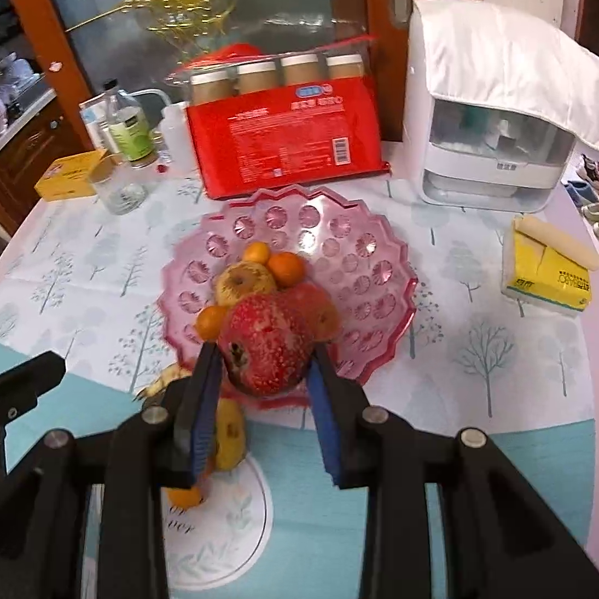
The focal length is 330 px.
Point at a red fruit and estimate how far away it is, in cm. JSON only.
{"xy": [266, 343], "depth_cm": 9.9}
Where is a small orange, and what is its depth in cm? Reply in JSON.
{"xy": [211, 318], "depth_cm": 33.5}
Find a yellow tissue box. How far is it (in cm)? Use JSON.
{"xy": [536, 271], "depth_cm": 30.7}
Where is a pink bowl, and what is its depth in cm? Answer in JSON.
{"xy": [350, 249], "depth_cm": 40.0}
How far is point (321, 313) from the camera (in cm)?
32.7
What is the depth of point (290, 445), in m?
0.305
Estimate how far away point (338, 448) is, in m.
0.069
